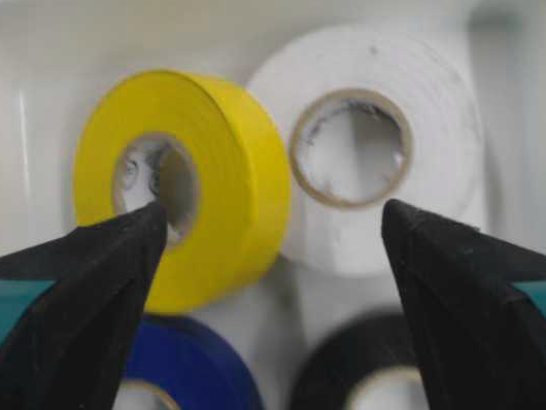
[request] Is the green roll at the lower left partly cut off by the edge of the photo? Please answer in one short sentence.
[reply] The roll at the lower left is blue rather than green, and it is partly cut off by the edge.
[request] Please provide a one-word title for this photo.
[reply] Tapes
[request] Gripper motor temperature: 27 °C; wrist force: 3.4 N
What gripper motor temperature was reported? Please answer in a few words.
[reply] 27 °C
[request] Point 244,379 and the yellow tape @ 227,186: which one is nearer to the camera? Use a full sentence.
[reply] In the depth comparison of point 244,379 and the yellow tape @ 227,186, the closer one is the yellow tape @ 227,186.
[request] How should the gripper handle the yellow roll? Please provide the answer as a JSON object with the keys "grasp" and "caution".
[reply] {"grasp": "Close the fingers on opposite sides of the outer rim.", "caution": "Use moderate force and avoid disturbing the neighbouring rolls."}
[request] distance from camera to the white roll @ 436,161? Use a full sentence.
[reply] The white roll @ 436,161 has a depth from the camera of 19.0 centimetres.
